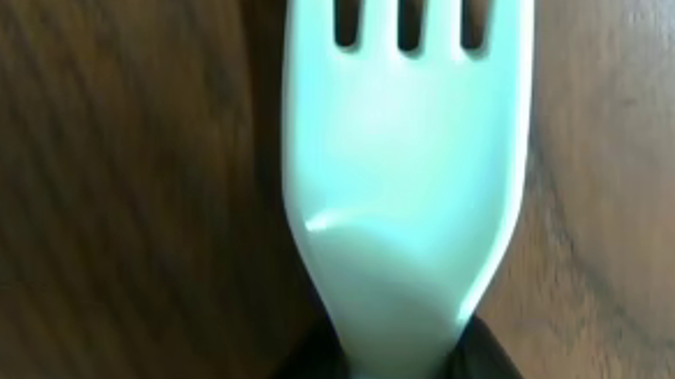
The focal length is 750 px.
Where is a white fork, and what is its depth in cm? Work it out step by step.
Position in the image: (403, 121)
Opposite edges: (282, 159), (523, 171)
Size in the image = √((523 - 282)² + (171 - 159)²) = 241 px
Physical size ≈ 2.5 cm
Distance = focal length · physical size / size in the image = 750 · 2.5 / 241 = 7.8 cm
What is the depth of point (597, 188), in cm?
8.6
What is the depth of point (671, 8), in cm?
7.7
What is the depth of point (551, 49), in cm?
7.9
